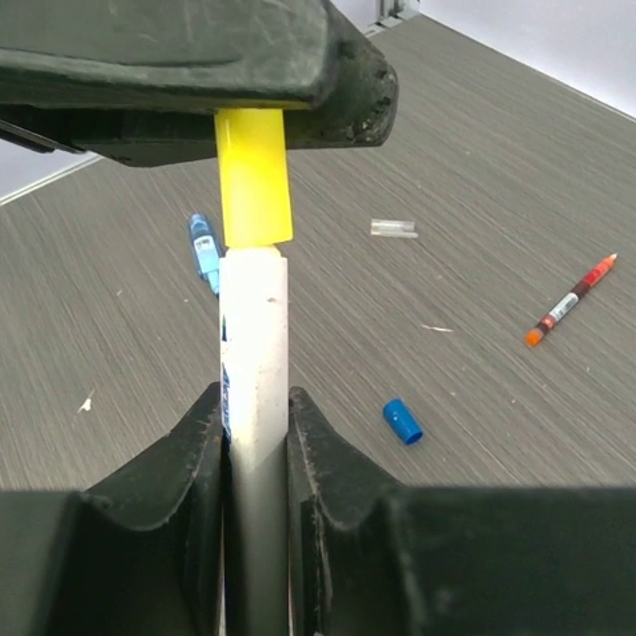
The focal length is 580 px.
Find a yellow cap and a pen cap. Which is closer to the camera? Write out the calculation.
Yellow cap: at (250, 127), depth: about 10.0 cm
Pen cap: at (400, 420), depth: about 41.0 cm
Depths: 10.0 < 41.0
Closer to the camera: yellow cap
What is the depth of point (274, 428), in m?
0.11
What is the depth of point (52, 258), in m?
0.60
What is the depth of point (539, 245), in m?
0.51
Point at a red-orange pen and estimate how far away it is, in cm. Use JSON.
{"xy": [589, 281], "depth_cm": 46.5}
